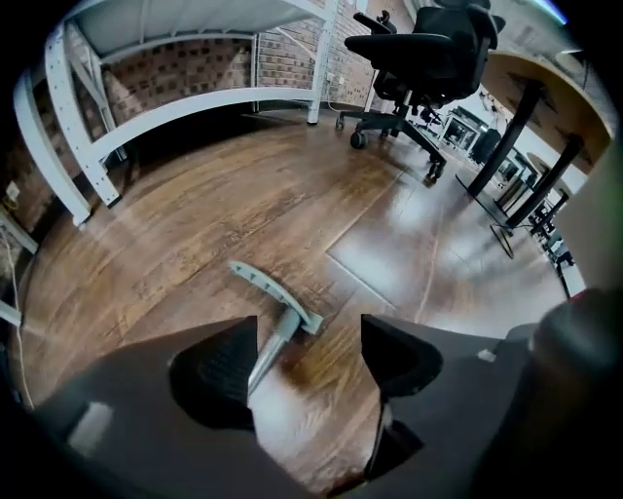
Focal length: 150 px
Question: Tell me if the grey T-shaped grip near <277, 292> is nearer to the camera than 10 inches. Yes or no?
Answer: yes

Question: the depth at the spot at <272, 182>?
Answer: Roughly 297 millimetres.

